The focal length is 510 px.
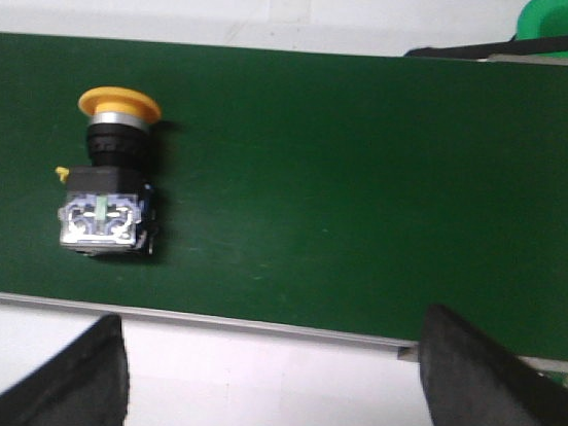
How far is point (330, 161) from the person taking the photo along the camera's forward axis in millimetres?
263

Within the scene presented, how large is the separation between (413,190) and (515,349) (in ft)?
0.279

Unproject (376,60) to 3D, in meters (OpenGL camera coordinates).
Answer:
(0.051, 0.084, -0.281)

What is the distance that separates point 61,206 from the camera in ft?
0.853

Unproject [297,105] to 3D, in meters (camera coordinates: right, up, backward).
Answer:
(0.007, 0.058, -0.274)

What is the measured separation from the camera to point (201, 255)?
249 millimetres

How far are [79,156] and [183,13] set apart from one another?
164 millimetres

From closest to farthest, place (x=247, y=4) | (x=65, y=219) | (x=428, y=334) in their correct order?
(x=428, y=334) < (x=65, y=219) < (x=247, y=4)

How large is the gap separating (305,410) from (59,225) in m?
0.169

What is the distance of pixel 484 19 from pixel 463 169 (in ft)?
0.547

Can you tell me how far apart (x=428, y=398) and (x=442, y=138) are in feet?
0.589

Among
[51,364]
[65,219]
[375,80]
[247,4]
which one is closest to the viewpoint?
[51,364]

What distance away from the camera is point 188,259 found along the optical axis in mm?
249

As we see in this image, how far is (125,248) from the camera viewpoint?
0.753 feet

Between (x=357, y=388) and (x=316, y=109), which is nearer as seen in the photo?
(x=316, y=109)

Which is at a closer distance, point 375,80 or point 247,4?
point 375,80

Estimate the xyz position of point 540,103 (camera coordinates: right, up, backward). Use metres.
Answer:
(0.133, 0.057, -0.269)

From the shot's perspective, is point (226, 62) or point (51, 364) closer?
point (51, 364)

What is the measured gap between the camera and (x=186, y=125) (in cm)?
27.3

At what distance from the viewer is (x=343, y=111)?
0.272 m

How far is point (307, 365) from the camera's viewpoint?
30.0 cm

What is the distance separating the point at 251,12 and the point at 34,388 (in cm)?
34.5

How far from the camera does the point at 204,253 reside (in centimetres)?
25.0
